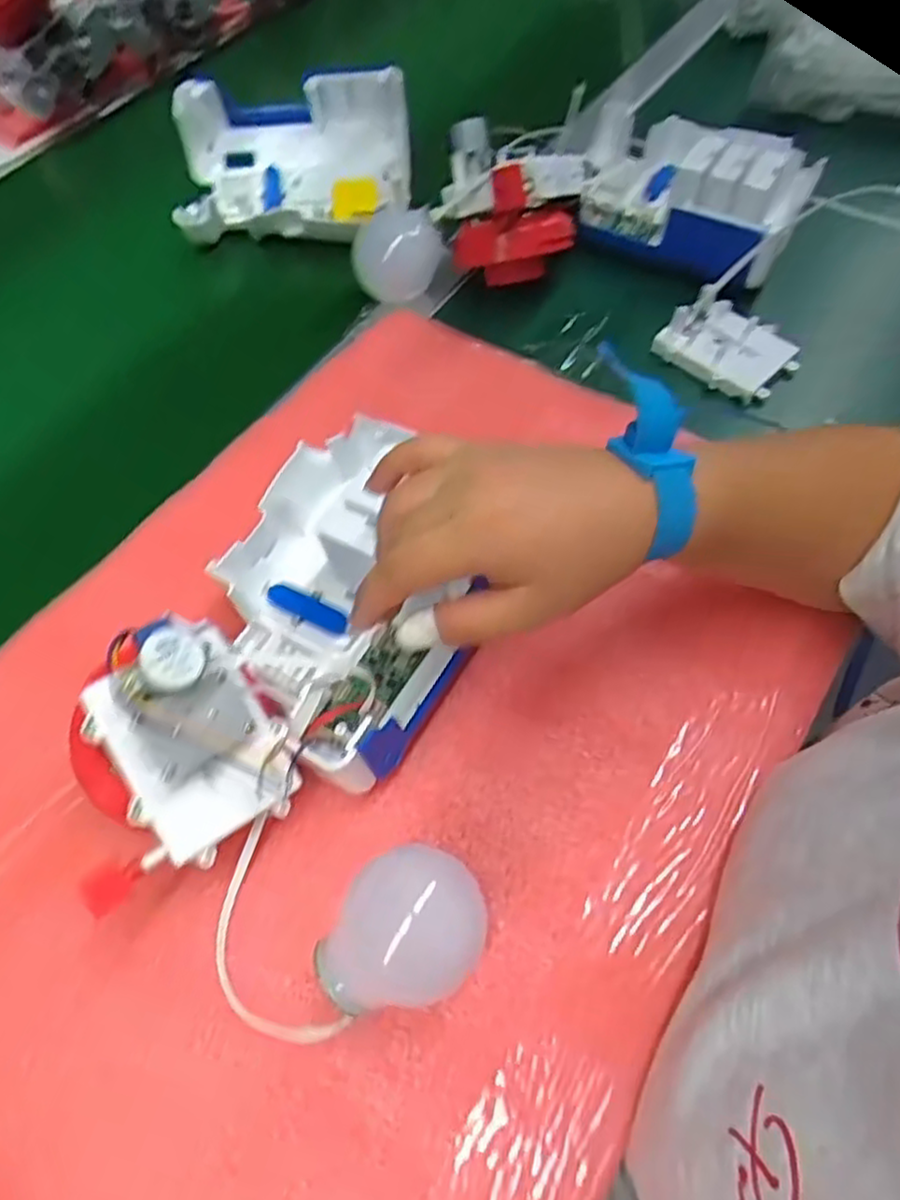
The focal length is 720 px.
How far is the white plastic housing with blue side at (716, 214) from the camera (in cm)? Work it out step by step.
Edge pixels: (588, 181), (783, 250)
Physical span ≈ 14.8 cm
Apparent span = √((783 - 588)² + (250 - 181)²) = 207 px
Distance from the camera = focal length · physical span / apparent span = 720 · 14.8 / 207 = 51.5 cm
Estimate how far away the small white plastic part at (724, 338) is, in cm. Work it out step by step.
Edge pixels: (672, 313), (774, 382)
Physical span ≈ 8.2 cm
Apparent span = √((774 - 672)² + (382 - 313)²) = 123 px
Distance from the camera = focal length · physical span / apparent span = 720 · 8.2 / 123 = 48.0 cm
